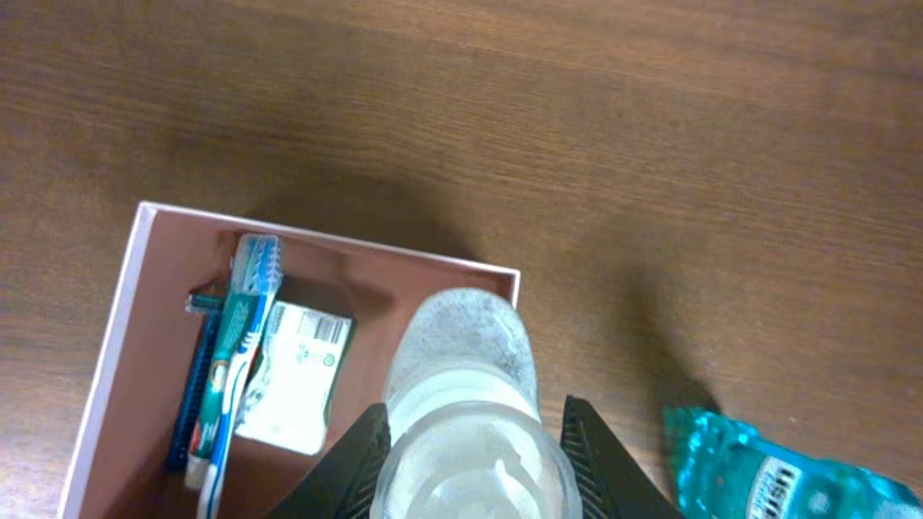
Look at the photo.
If the mouthwash bottle at [744, 477] were knocked straight sideways toward the farther of the photo's left and right edges, which edge would it head for, left or right? left
A guess about which side of the green-and-white barcoded packet at [283, 418] the mouthwash bottle at [744, 477] is on turned out correct. Which side was guessed, right or left? right
